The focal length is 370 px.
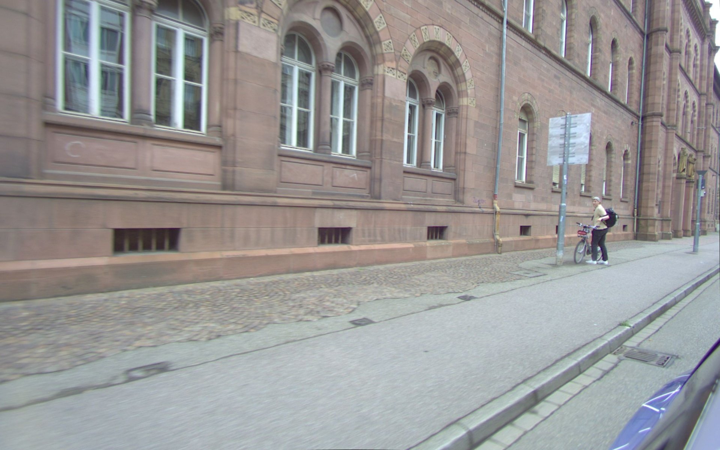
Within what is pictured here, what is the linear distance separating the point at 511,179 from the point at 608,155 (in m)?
11.1

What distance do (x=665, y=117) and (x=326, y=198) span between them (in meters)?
26.3

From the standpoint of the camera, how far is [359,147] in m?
8.88

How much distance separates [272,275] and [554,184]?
539 inches

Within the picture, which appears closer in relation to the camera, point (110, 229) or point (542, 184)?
point (110, 229)

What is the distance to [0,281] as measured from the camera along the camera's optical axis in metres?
4.42

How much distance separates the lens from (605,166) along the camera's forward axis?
1882 cm

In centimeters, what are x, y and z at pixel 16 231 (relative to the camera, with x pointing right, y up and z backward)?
(-416, -13, -457)

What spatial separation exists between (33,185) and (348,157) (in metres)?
5.39

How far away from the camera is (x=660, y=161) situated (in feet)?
72.1

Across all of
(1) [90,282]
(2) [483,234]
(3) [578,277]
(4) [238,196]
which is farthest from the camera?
(2) [483,234]

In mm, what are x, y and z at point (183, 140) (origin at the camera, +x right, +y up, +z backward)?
(-2794, 1263, -6061)

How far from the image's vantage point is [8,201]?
14.8 feet

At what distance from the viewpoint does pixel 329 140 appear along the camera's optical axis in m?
8.04

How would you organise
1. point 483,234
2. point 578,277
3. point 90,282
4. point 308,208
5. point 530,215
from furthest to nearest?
1. point 530,215
2. point 483,234
3. point 578,277
4. point 308,208
5. point 90,282

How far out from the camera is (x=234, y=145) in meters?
6.40

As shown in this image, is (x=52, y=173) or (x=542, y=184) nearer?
(x=52, y=173)

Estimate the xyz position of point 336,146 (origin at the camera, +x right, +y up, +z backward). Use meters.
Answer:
(-0.44, 1.67, -8.71)

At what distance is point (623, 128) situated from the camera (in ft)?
67.0

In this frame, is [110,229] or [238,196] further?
[238,196]

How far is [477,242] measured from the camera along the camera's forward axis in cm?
1112

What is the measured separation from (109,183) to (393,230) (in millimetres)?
5756

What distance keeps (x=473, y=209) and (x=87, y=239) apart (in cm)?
933
